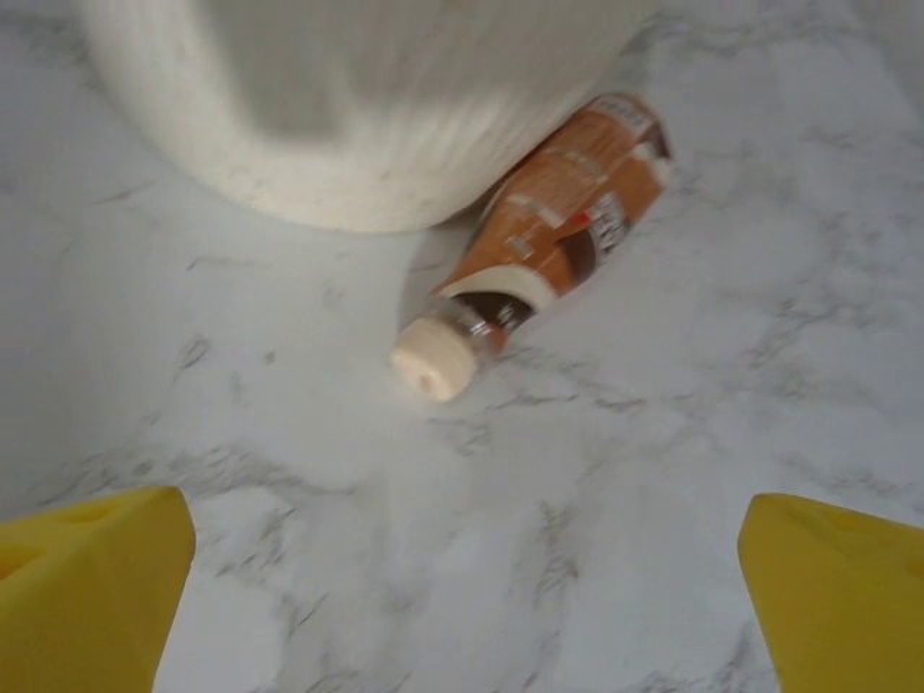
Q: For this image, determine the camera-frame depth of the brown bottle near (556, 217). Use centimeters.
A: Approx. 22.8cm.
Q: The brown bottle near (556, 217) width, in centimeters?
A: Approx. 5.1cm.
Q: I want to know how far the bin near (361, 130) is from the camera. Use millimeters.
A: Approx. 186mm.
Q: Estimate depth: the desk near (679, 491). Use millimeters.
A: Approx. 267mm.
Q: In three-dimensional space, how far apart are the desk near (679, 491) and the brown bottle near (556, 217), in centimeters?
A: Approx. 14.3cm.
